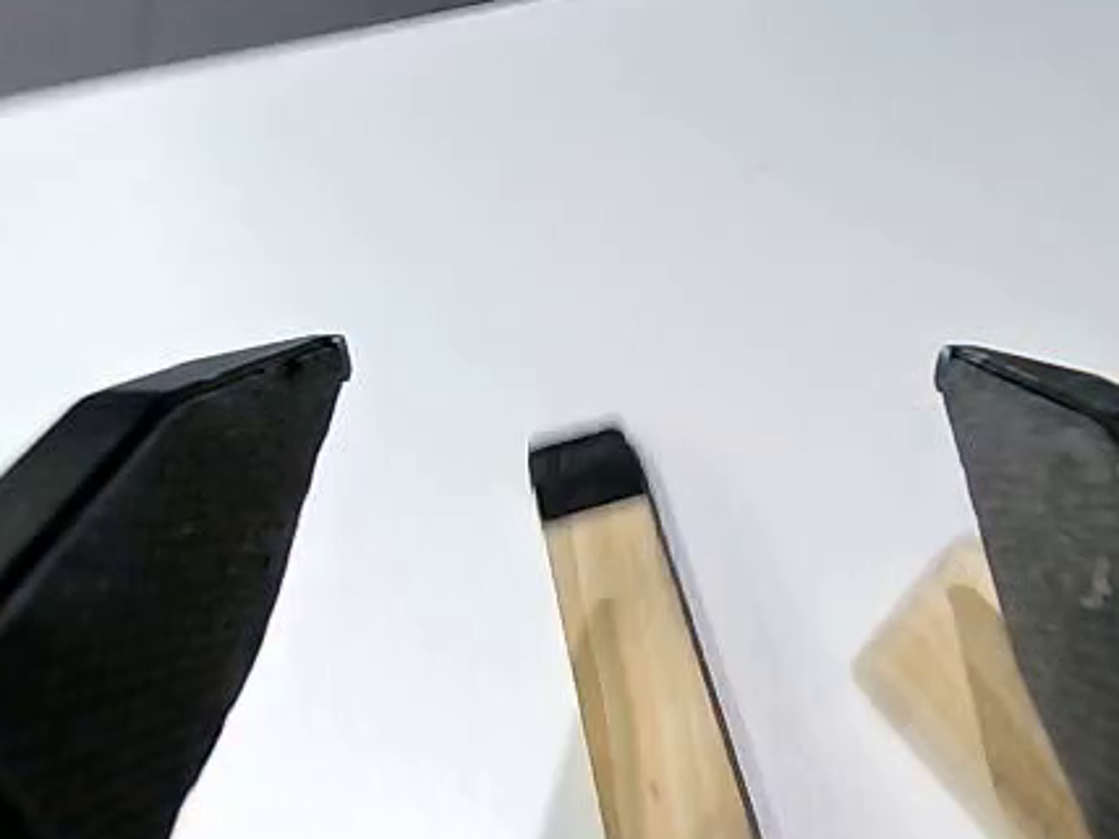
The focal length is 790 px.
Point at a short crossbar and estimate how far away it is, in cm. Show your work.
Location: (639, 680)
Edges: (580, 701), (708, 664)
Span in pixels = √((708 − 580)² + (701 − 664)²) = 133 px
True span ≈ 2.5 cm
Depth = focal length × true span ÷ span in pixels = 790 × 2.5 ÷ 133 = 14.8 cm
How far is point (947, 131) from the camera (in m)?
0.282
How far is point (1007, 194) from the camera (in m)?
0.261
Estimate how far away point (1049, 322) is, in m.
0.225
